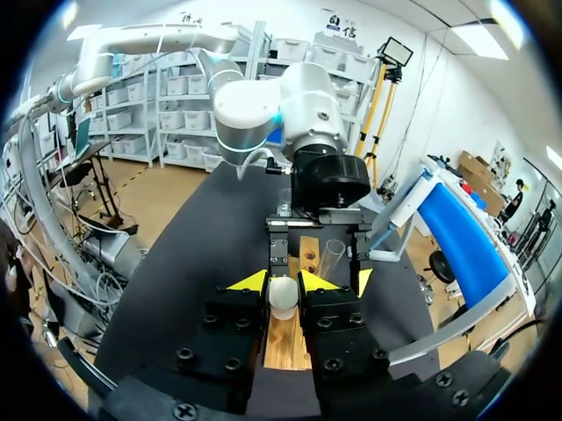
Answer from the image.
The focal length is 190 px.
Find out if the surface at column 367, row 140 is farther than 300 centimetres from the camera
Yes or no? No
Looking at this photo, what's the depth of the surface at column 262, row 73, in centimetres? Its depth is about 159.7 centimetres.
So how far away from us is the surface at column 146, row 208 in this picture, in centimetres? It's roughly 145.6 centimetres from the lens.
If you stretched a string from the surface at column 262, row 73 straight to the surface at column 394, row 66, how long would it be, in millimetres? Just about 1378 millimetres.
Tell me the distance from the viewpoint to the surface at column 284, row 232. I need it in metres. 0.211 metres from the camera.
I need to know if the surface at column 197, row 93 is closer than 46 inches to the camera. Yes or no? No
